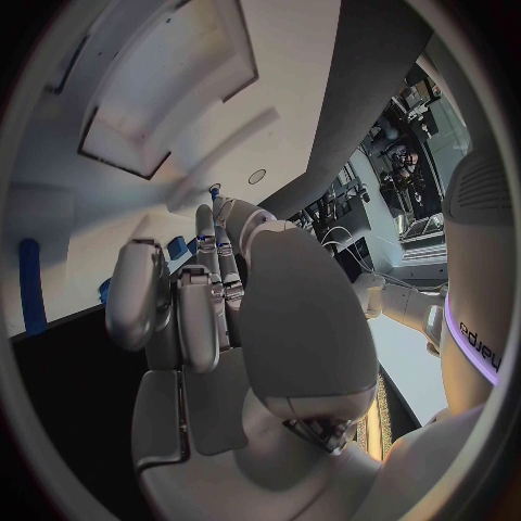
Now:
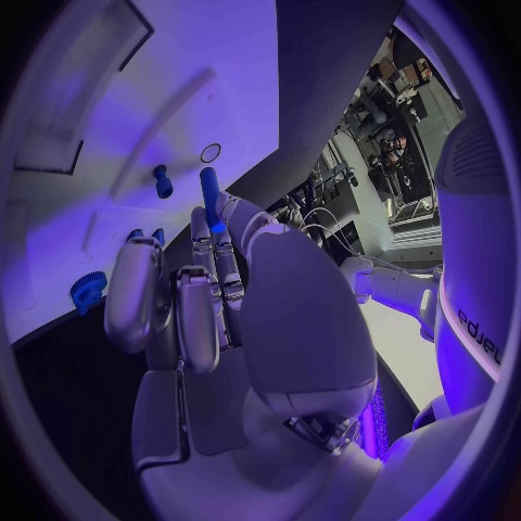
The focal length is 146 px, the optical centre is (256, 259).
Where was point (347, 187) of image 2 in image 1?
[359, 203]
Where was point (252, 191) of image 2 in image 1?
[276, 206]
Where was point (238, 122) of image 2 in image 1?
[282, 152]
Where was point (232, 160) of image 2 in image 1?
[269, 182]
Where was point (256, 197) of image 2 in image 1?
[278, 211]
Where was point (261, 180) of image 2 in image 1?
[285, 198]
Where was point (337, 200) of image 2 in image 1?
[349, 215]
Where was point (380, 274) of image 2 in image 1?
[391, 290]
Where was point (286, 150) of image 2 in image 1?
[310, 172]
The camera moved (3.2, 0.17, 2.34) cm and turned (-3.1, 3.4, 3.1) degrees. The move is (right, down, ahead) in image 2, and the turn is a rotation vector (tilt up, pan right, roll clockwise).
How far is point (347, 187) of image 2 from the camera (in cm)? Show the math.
Same point in image 1: (359, 203)
Lens distortion: too large to triangulate
Depth by eye ≈ 123.8 cm
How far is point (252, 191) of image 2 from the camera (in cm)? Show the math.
Same point in image 1: (276, 206)
Lens distortion: too large to triangulate
Depth by eye ≈ 33.1 cm
